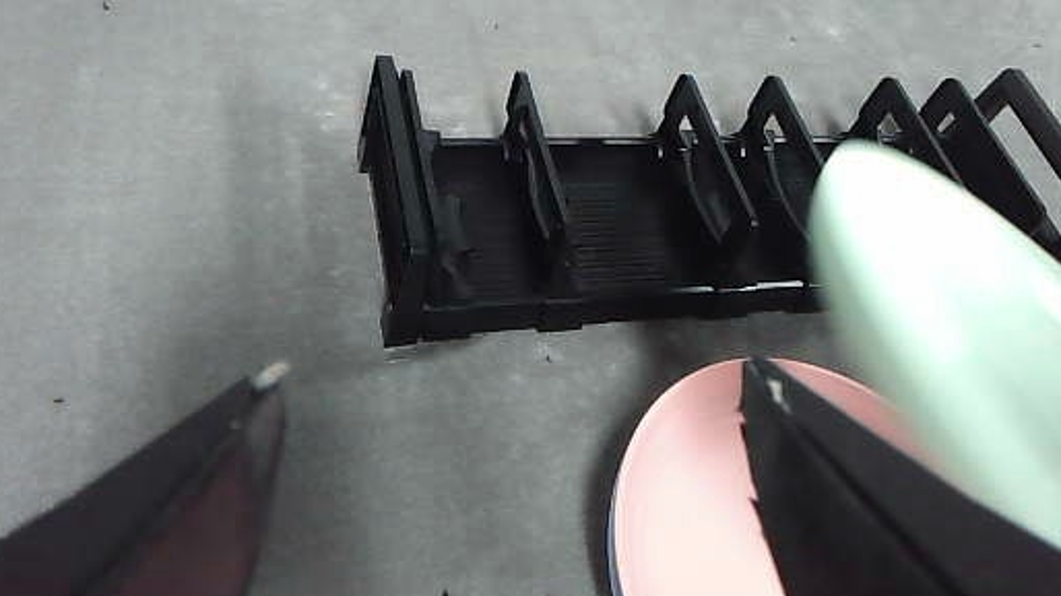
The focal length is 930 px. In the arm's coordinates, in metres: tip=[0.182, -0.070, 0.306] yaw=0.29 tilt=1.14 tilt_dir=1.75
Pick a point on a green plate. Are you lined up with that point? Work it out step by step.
Green plate: pixel (995, 353)
Spot straight below the gripper: below the picture
Offset right in the picture ≈ 0.203 m
Offset up in the picture ≈ 0.119 m
Picture right, in the arm's axes = (cos(yaw), sin(yaw)) = (cos(0.29), sin(0.29)) = (0.958, 0.286)
Picture up, in the arm's axes = (-sin(yaw), cos(yaw)) = (-0.286, 0.958)
Move = offset right × picture right + offset up × picture up = 0.203 × (0.958, 0.286) + 0.119 × (-0.286, 0.958) = (0.160, 0.172) m
Target = tip + move = (0.182, -0.070) + (0.160, 0.172) = (0.342, 0.102) m
Distance to move = √(0.160² + 0.172²) = 0.235 m
Lined up (within 0.02 m)? 0.235 ≥ 0.02, so no
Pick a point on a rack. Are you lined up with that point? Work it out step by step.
Rack: pixel (665, 207)
Spot straight below the gripper: below the picture
Offset right in the picture ≈ 0.146 m
Offset up in the picture ≈ 0.286 m
Picture right, in the arm's axes = (cos(yaw), sin(yaw)) = (cos(0.29), sin(0.29)) = (0.958, 0.286)
Picture up, in the arm's axes = (-sin(yaw), cos(yaw)) = (-0.286, 0.958)
Move = offset right × picture right + offset up × picture up = 0.146 × (0.958, 0.286) + 0.286 × (-0.286, 0.958) = (0.058, 0.316) m
Target = tip + move = (0.182, -0.070) + (0.058, 0.316) = (0.240, 0.246) m
Distance to move = √(0.058² + 0.316²) = 0.321 m
Lined up (within 0.02 m)? 0.321 ≥ 0.02, so no
